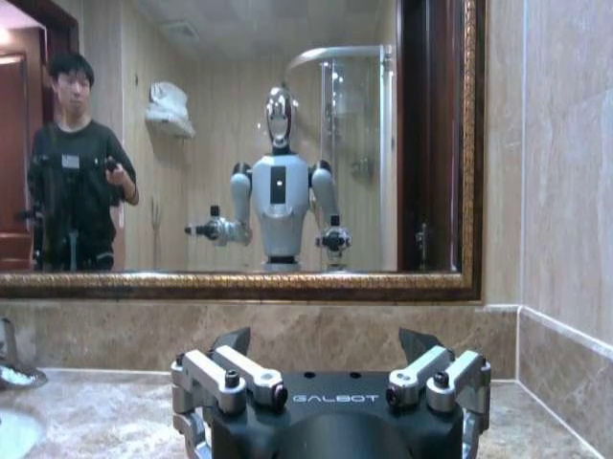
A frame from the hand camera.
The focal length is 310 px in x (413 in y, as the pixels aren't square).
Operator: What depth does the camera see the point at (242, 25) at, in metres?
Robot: About 2.653 m.
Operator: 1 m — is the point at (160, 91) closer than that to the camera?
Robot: No
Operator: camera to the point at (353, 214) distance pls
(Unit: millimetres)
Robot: That's 2931 mm.
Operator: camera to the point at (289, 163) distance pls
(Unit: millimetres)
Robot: I'd estimate 1466 mm.
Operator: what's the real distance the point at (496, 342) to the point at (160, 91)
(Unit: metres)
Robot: Estimated: 2.663 m.
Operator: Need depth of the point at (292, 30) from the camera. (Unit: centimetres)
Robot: About 270.5 cm from the camera.
